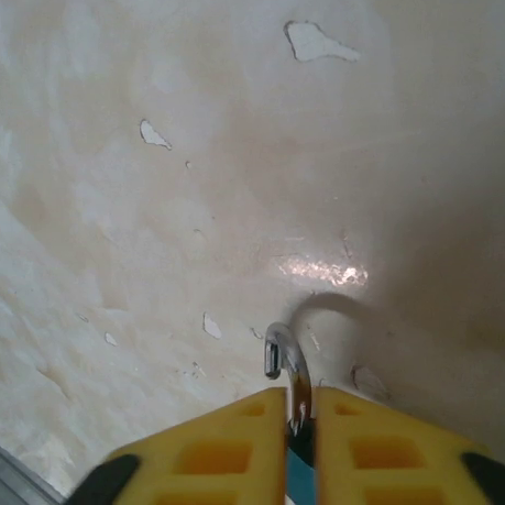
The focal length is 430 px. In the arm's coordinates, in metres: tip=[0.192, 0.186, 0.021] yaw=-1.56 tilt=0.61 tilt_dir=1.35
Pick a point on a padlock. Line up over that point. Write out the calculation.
Padlock: pixel (297, 390)
Where the gripper would land: (309, 401)
Gap right in the image ≈ -0.003 m
Gap up in the image ≈ 0.003 m
Image right, in the arm's axes = (cos(yaw), sin(yaw)) = (cos(-1.56), sin(-1.56)) = (0.011, -1.000)
Image up, in the arm's axes = (-sin(yaw), cos(yaw)) = (1.000, 0.011)
Move = gap right × image right + gap up × image up = -0.003 × (0.011, -1.000) + 0.003 × (1.000, 0.011) = (0.003, 0.003) m
New position = tip + move = (0.192, 0.186) + (0.003, 0.003) = (0.195, 0.189) m
Distance to move = √(0.003² + 0.003²) = 0.004 m
Lined up already (within 0.02 m)? 0.004 < 0.02, so yes
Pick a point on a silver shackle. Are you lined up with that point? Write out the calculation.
Silver shackle: pixel (281, 347)
Where the gripper would land: (309, 401)
Gap right in the image ≈ -0.012 m
Gap up in the image ≈ 0.007 m
Image right, in the arm's axes = (cos(yaw), sin(yaw)) = (cos(-1.56), sin(-1.56)) = (0.011, -1.000)
Image up, in the arm's axes = (-sin(yaw), cos(yaw)) = (1.000, 0.011)
Move = gap right × image right + gap up × image up = -0.012 × (0.011, -1.000) + 0.007 × (1.000, 0.011) = (0.007, 0.012) m
New position = tip + move = (0.192, 0.186) + (0.007, 0.012) = (0.199, 0.198) m
Distance to move = √(0.007² + 0.012²) = 0.014 m
Lined up (within 0.02 m)? 0.014 < 0.02, so yes
